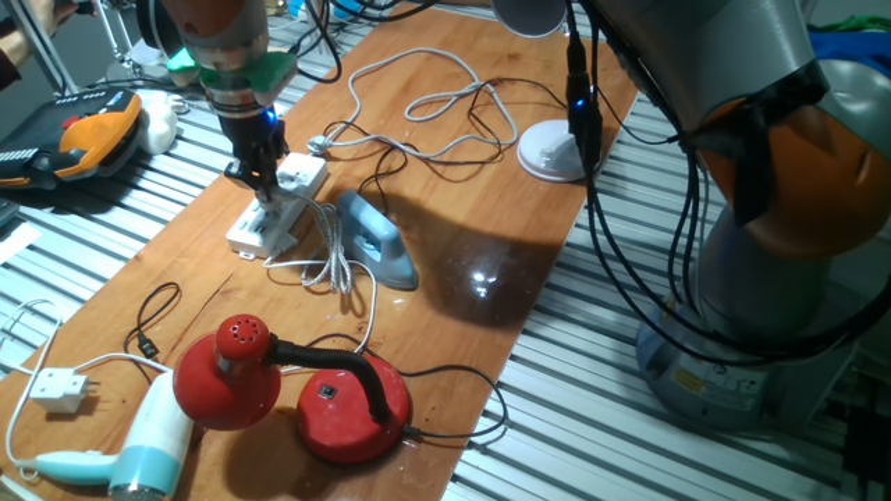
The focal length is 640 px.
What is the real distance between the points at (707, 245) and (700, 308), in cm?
6.8
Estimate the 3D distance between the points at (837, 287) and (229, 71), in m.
0.724
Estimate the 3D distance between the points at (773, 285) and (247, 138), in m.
0.659
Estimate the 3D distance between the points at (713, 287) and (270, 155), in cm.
62.4
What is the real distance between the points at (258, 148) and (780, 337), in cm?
68.7
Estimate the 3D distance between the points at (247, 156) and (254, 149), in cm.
1.7
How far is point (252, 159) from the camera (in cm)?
89.4
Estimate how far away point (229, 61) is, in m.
0.755
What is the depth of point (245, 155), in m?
0.874
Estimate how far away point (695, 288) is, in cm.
69.7
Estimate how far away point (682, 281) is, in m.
0.719
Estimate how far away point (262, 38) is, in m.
0.764
